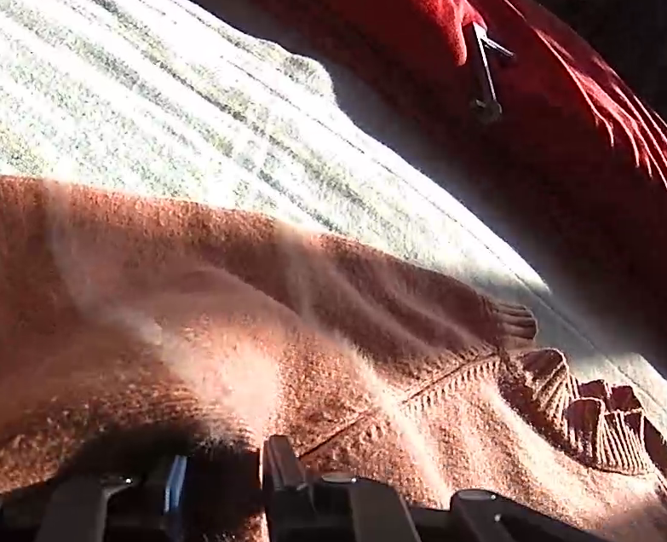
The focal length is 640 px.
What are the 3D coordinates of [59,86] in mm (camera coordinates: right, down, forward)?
(-124, -87, 266)

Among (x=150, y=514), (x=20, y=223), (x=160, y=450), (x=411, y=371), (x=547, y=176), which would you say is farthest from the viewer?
(x=547, y=176)

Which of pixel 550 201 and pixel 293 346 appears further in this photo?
pixel 550 201

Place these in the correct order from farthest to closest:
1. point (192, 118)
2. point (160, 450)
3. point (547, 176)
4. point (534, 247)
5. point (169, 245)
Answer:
point (547, 176), point (534, 247), point (192, 118), point (169, 245), point (160, 450)

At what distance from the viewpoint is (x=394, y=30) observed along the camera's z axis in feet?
1.774

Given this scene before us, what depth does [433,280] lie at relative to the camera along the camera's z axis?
347mm

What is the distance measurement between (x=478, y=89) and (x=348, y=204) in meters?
0.270

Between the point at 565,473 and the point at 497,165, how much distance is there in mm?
343

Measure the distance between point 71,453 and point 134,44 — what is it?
281mm

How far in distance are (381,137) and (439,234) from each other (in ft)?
0.311

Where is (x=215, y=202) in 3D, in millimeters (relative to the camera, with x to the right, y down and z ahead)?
(-53, -31, 284)

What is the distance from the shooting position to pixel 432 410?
0.881 ft

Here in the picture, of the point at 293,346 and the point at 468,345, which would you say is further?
the point at 468,345

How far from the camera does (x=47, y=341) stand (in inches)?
6.54

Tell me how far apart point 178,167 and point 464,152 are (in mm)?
349

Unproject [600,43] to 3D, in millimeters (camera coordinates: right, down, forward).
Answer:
(612, -502, 1272)

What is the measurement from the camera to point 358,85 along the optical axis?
511 millimetres

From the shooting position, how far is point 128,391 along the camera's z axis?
0.420 feet

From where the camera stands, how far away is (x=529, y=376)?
342mm

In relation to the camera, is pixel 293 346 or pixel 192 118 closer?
pixel 293 346

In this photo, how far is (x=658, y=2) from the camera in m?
1.189

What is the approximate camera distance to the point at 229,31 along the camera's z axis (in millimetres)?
434

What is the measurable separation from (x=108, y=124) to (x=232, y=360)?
15.7cm
